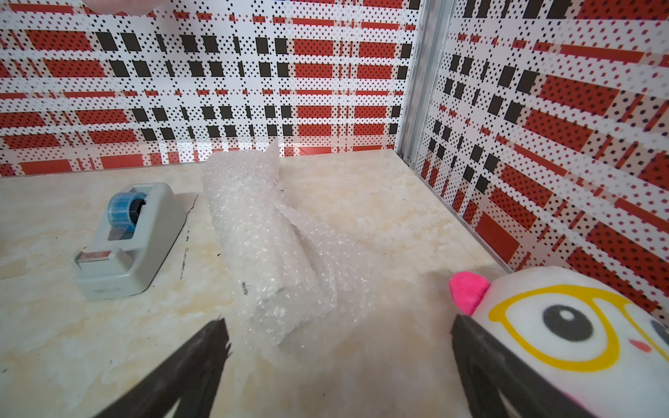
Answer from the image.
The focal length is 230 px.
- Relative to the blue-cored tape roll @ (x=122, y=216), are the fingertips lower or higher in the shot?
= lower
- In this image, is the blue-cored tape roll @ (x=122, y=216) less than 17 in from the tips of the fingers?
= yep
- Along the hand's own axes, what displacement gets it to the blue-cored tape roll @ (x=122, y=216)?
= 8.5 in left; 1.0 in down; 5.5 in forward
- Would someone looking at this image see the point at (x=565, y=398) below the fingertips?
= yep
